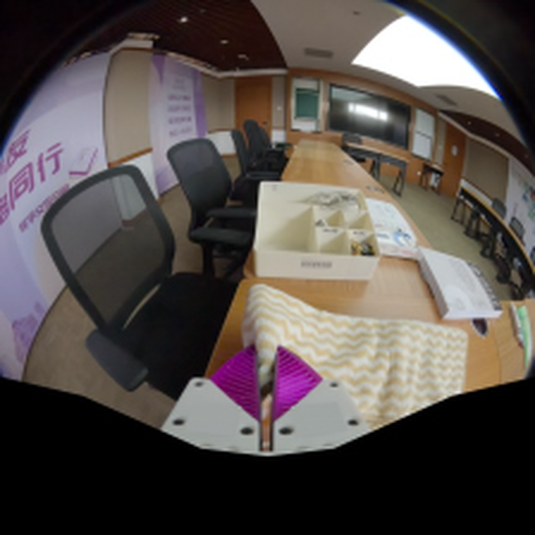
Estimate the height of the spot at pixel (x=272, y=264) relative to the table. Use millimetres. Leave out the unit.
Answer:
25
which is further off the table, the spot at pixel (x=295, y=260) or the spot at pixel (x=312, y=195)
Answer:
spot at pixel (x=312, y=195)
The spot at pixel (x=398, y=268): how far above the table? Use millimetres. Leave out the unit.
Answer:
0
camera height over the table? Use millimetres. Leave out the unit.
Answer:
244
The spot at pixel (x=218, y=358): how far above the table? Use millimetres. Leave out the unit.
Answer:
0
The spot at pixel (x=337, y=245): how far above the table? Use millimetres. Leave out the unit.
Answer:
45
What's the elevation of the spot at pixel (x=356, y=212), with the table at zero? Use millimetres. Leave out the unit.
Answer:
91
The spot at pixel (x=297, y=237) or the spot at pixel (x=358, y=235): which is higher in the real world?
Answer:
spot at pixel (x=358, y=235)
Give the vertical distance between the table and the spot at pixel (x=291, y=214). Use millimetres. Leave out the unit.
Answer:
71
